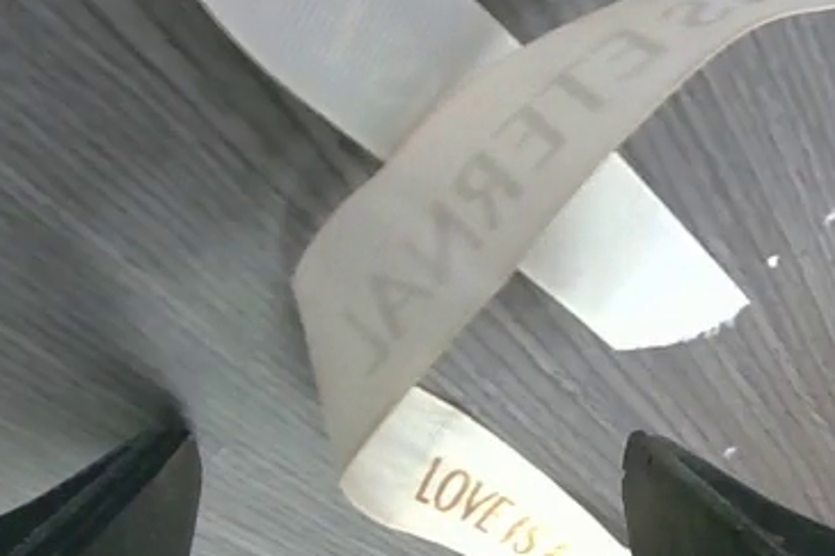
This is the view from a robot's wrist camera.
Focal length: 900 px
Relative to my fingertips, how far to the side is the ribbon near <472, 218> (inches)? Answer: right by 0.4 in
How far should I advance the hand so its fingertips are level with the ribbon near <472, 218> (inches)? Answer: 0.2 in
